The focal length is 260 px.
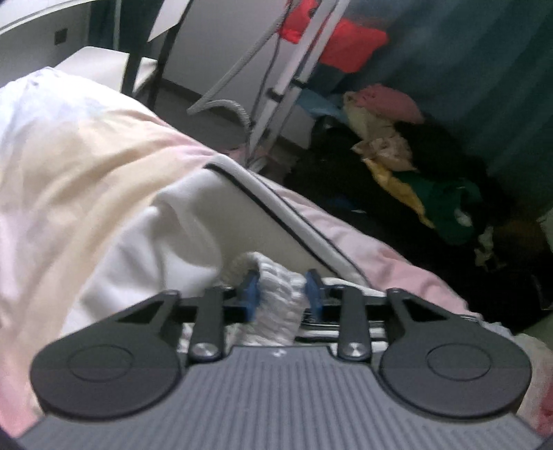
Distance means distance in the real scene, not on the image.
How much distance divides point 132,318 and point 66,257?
7.4 cm

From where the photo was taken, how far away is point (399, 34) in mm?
761

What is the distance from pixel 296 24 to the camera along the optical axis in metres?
0.600

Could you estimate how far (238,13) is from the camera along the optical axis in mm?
932

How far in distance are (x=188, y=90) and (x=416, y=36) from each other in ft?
3.884

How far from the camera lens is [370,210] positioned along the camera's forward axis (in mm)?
829

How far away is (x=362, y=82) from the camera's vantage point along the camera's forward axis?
93.0 cm

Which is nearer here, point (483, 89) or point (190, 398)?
point (190, 398)

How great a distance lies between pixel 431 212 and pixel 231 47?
1.153 metres

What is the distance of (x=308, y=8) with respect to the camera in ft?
1.805

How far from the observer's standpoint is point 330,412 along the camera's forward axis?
0.123 feet

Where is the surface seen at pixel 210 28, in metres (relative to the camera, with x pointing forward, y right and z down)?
(1.011, -0.361, -0.959)

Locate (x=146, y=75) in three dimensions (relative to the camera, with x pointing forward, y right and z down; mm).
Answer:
(639, -429, -449)

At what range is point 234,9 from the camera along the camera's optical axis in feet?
3.032

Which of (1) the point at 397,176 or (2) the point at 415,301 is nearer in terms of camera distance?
(2) the point at 415,301

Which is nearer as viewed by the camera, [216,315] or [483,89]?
[216,315]

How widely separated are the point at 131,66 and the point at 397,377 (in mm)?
714

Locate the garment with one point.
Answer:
[277, 298]
